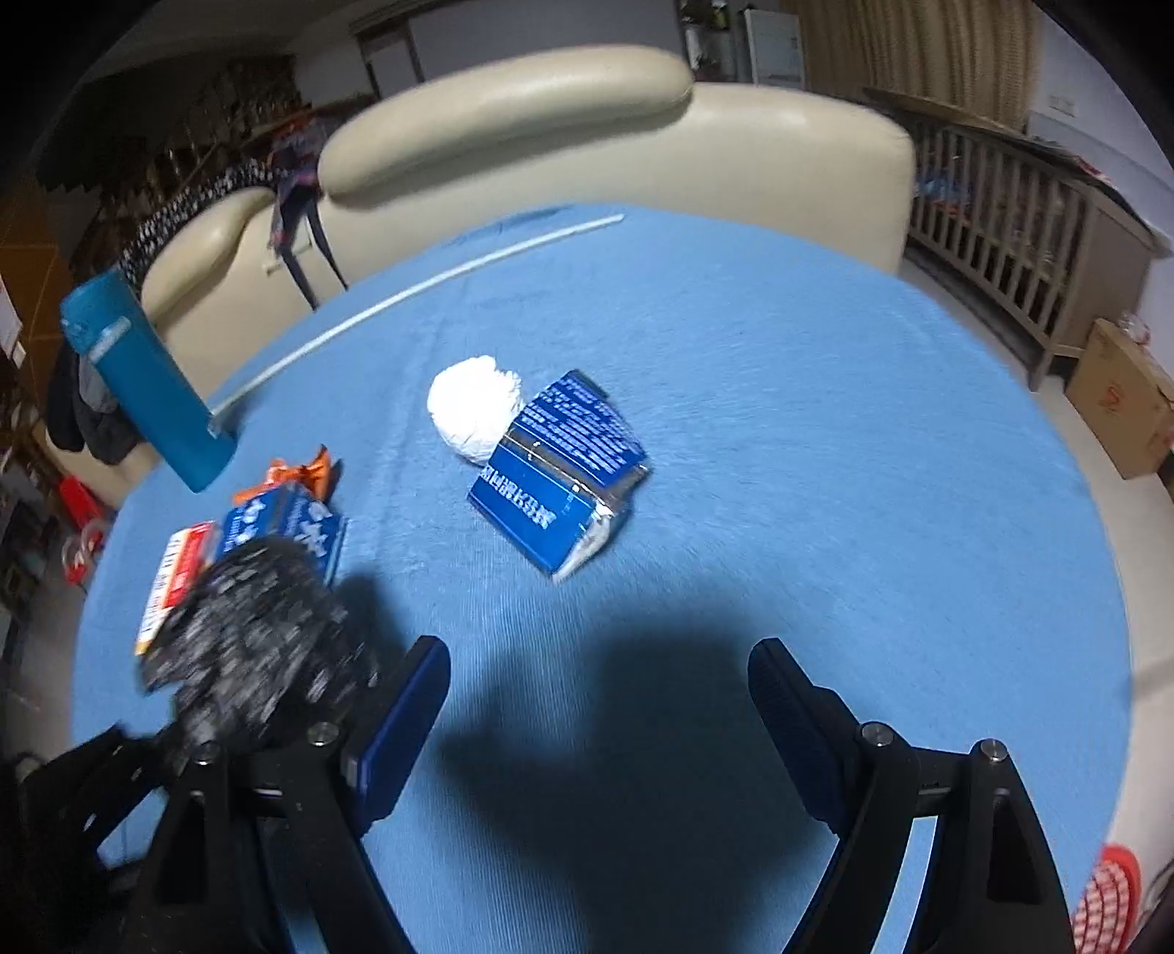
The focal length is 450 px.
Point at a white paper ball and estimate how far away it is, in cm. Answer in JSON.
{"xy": [478, 404], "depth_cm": 20.4}
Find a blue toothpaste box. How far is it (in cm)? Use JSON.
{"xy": [287, 522], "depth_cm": 18.7}
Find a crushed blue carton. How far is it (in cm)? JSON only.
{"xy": [562, 470], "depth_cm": 18.7}
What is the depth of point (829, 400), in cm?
22.1
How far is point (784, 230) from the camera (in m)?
0.499
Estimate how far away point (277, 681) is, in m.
0.110
